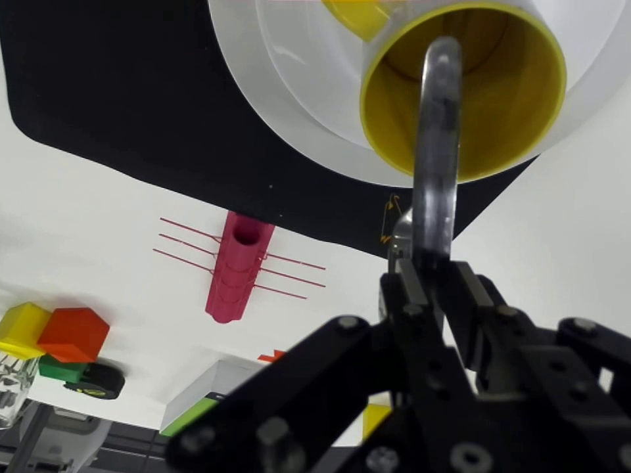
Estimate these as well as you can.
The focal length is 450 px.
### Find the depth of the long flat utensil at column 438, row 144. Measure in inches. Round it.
approx. 6 inches

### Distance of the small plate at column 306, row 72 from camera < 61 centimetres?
yes

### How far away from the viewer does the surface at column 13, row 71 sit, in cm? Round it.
approx. 33 centimetres

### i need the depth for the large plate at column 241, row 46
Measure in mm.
approx. 266 millimetres

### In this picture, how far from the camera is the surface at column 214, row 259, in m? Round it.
approx. 0.48 metres

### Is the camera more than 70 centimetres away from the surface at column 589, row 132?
no

